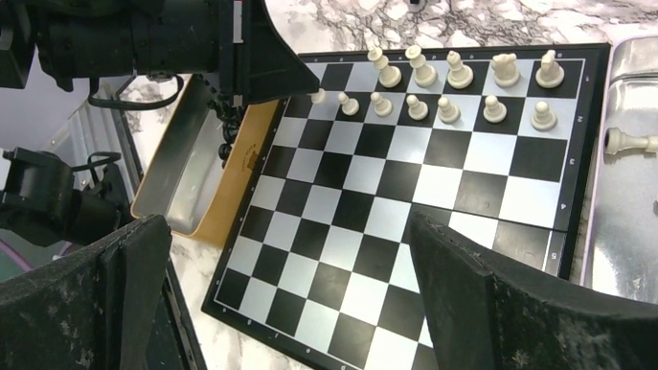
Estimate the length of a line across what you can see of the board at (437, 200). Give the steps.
True span ≈ 27.6 cm
Edge pixels: (269, 136), (572, 251)
Span in the image = √((572 - 269)² + (251 - 136)²) = 324 px
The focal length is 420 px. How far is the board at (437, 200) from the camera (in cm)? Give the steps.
Depth = focal length · true span / span in the image = 420 · 27.6 / 324 = 35.8 cm
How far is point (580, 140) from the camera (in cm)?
27.7
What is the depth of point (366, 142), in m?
0.36
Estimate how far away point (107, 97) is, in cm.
68.5
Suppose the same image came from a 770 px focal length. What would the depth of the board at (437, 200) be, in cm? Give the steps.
Depth = focal length · true span / span in the image = 770 · 27.6 / 324 = 65.6 cm
